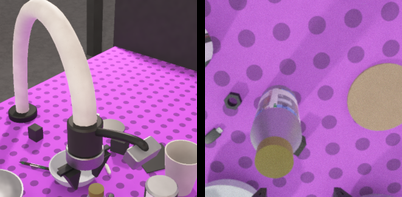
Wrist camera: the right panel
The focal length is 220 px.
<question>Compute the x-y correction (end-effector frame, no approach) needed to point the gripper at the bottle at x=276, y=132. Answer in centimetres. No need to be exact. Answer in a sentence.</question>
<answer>I'd say 2 cm to the left and 3 cm up.</answer>
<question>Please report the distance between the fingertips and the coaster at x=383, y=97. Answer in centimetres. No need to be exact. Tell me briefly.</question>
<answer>19 cm.</answer>
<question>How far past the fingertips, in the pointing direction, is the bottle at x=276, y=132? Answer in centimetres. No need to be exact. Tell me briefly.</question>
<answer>4 cm ahead.</answer>
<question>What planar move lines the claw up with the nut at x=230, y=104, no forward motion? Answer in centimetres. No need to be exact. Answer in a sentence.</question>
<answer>Shift it 8 cm to the left and 1 cm up.</answer>
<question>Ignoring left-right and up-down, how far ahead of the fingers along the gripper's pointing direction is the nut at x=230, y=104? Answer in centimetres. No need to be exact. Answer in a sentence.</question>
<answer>That'd be 14 cm.</answer>
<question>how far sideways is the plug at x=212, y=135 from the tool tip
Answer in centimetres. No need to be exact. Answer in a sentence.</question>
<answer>I'd say 11 cm to the left.</answer>
